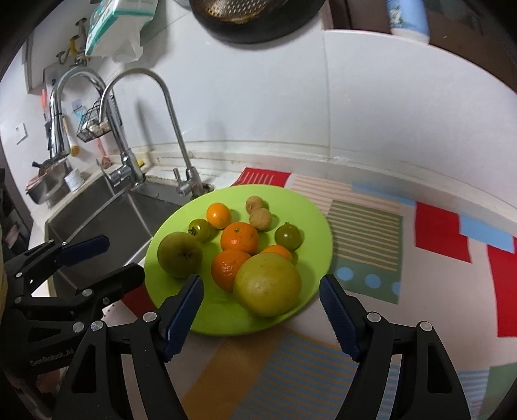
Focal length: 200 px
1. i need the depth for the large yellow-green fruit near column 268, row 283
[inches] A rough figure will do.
Somewhere near 5 in.
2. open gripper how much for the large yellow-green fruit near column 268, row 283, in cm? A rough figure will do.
5 cm, roughly.
